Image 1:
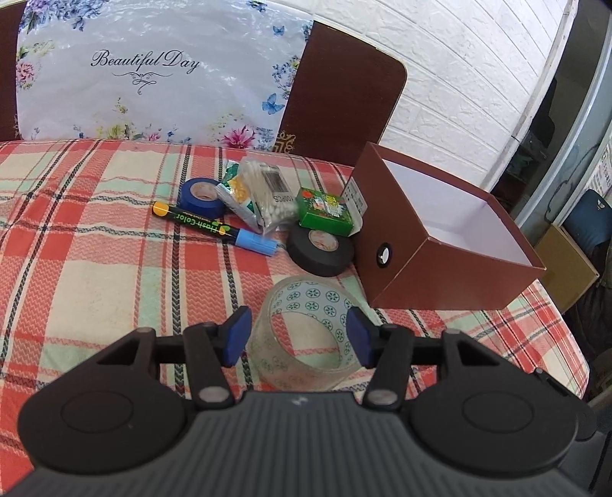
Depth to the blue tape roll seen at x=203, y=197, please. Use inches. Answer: 11.4 inches
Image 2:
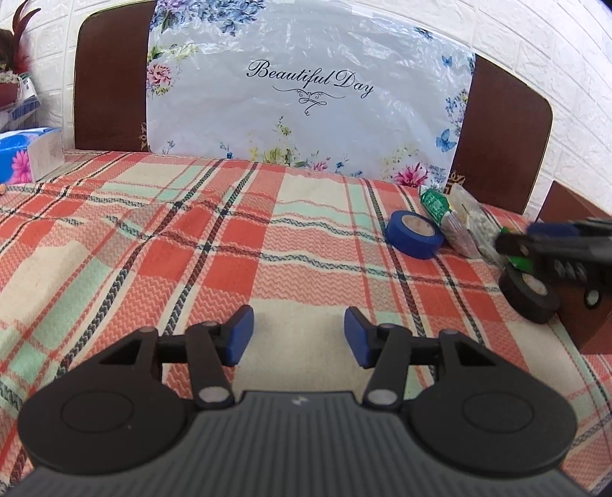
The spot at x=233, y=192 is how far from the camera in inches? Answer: 10.5 inches
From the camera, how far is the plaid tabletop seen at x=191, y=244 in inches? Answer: 7.8 inches
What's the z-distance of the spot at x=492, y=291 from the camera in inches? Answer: 8.2 inches
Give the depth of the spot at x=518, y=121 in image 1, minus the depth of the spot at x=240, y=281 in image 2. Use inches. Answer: 16.3 inches
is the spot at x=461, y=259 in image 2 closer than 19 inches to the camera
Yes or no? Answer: Yes
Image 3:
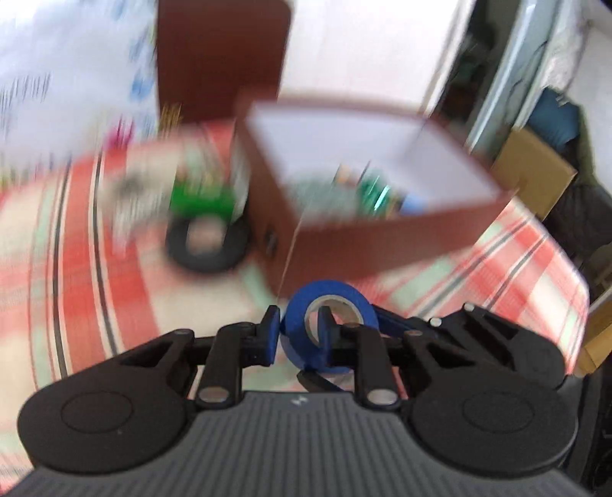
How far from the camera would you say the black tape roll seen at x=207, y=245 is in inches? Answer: 9.3 inches
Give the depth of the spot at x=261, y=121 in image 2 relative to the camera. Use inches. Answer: 14.2 inches
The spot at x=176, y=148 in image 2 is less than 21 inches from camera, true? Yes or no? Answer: Yes
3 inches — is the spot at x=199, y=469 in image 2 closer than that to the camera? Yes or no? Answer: Yes
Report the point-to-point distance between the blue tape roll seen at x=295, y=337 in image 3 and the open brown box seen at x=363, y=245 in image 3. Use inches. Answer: 3.7 inches
